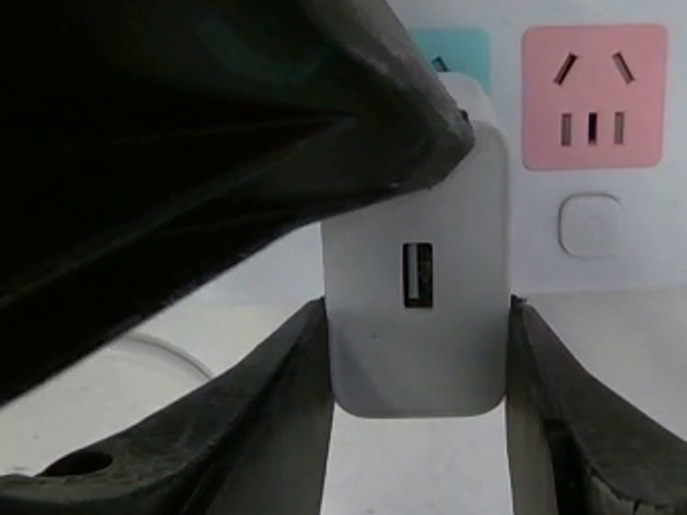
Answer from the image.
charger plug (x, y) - (415, 255)
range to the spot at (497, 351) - 13.5 cm
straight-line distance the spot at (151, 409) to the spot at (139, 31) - 20.1 cm
